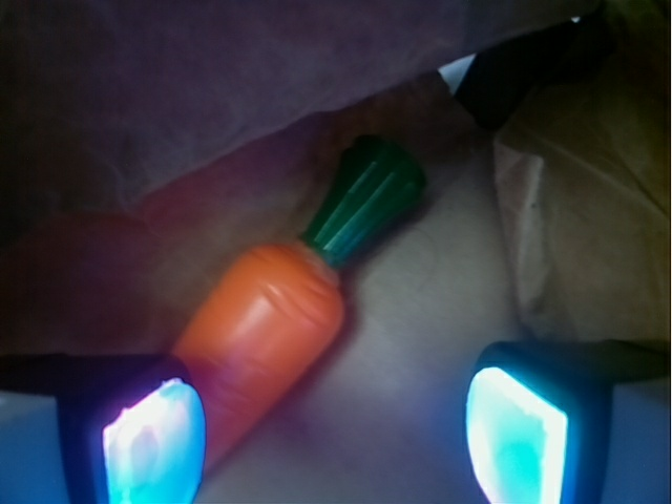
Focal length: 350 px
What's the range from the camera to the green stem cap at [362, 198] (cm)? 8 centimetres or so.
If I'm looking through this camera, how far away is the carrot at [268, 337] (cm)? Around 7 centimetres.
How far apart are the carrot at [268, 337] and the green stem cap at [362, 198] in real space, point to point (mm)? ~38 millimetres
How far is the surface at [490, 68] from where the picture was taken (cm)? I'd estimate 8 centimetres.
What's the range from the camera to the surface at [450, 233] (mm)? Its depth is about 93 millimetres.
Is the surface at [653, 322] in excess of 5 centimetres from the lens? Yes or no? yes
